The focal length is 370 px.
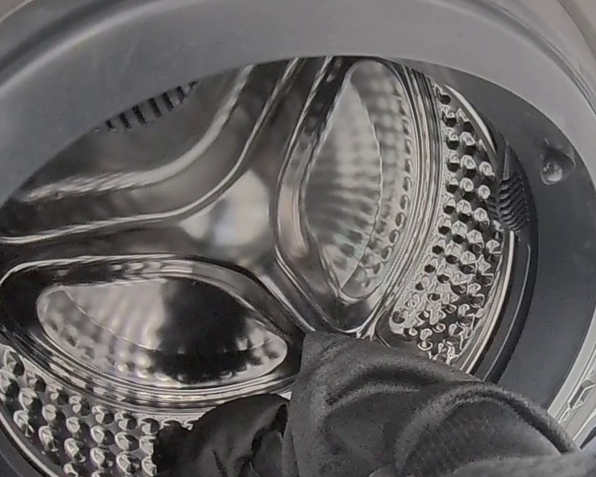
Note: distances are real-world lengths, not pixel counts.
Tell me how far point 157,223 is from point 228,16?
31.4 cm

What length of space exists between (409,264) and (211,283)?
0.858 feet

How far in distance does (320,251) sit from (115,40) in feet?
1.263

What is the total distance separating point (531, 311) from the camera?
205 mm

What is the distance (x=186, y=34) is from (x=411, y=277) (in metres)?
0.472

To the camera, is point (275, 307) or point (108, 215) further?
point (275, 307)

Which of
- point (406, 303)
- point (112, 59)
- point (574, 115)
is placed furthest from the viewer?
point (406, 303)

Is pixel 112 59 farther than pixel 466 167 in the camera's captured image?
No

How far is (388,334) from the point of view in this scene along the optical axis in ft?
1.597

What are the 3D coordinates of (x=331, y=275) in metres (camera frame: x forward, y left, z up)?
(0.460, -0.040, -0.045)

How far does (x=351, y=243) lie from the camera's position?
18.14 inches

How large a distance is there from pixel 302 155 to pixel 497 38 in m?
0.303

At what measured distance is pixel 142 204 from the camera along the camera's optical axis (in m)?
0.341

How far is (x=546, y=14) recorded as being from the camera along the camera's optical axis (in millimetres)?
80

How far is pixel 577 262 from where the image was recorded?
0.490ft

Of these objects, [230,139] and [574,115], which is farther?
[230,139]

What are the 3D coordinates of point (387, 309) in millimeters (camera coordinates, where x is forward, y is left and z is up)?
(504, -122, -100)

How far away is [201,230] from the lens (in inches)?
14.29

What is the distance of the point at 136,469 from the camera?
1.134 ft

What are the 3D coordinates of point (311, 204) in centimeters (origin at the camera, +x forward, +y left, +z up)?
(40.4, -1.3, 3.6)

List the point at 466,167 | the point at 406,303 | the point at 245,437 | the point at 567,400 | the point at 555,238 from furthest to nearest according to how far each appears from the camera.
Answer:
the point at 406,303 > the point at 466,167 > the point at 245,437 > the point at 567,400 > the point at 555,238

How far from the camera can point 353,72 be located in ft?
1.237

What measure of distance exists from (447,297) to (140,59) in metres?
0.437
